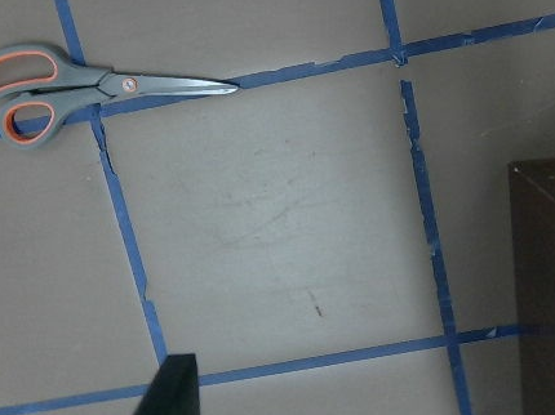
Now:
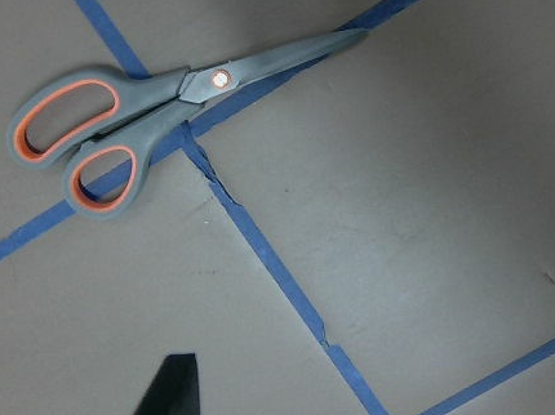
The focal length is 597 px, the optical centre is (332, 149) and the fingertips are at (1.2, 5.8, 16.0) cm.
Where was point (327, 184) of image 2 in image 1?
[180, 184]
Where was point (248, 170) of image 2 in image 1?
[129, 153]
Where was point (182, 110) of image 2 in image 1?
[96, 96]
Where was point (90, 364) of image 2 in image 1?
out of view
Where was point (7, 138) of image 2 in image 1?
out of view
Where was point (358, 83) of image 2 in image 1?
[224, 121]
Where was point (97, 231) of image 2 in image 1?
[11, 155]
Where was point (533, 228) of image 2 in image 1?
[318, 271]
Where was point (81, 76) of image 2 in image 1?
[39, 48]
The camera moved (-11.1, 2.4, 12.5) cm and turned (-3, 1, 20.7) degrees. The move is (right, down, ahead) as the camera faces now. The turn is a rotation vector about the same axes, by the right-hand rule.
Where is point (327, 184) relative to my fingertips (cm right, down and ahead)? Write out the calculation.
Same point in image 1: (180, 184)
Lens distortion: small
Corrected for the turn = (180, 184) rotated by (3, -1, -20.7) degrees = (186, 207)
Parallax in x = 186 − 327 = -141 px
Pixels from centre = 186 − 332 = -146 px
Depth = (focal length × move right − pixels from centre × move ahead) / parallax = (597 × (-11.1) − (-146) × 12.5) / (-141) = (-6626.7 − (-1825)) / (-141) = -4801.7 / (-141) = 34.1 cm
Right of the camera = (x − centre x) × depth / focal length = (327 − 332) × 34.1 / 597 = -0.3 cm
Down from the camera = (y − centre y) × depth / focal length = (184 − 149) × 34.1 / 597 = 2.0 cm
Offset = (right, down, depth) − fingertips = (-0.3, 2.0, 34.1) − (1.2, 5.8, 16.0) = (-1.5, -3.8, 18.1) cm
Between the fingers? no
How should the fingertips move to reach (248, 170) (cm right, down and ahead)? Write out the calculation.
Same point in image 1: (129, 153)
Lens distortion: small
Corrected for the turn = (129, 153) rotated by (3, -1, -20.7) degrees = (127, 196)
Parallax in x = 127 − 248 = -121 px
Pixels from centre = 127 − 332 = -205 px
Depth = (focal length × move right − pixels from centre × move ahead) / parallax = (597 × (-11.1) − (-205) × 12.5) / (-121) = (-6626.7 − (-2562.5)) / (-121) = -4064.2 / (-121) = 33.6 cm
Right of the camera = (x − centre x) × depth / focal length = (248 − 332) × 33.6 / 597 = -4.7 cm
Down from the camera = (y − centre y) × depth / focal length = (170 − 149) × 33.6 / 597 = 1.2 cm
Offset = (right, down, depth) − fingertips = (-4.7, 1.2, 33.6) − (1.2, 5.8, 16.0) = (-5.9, -4.6, 17.6) cm
Between the fingers? no
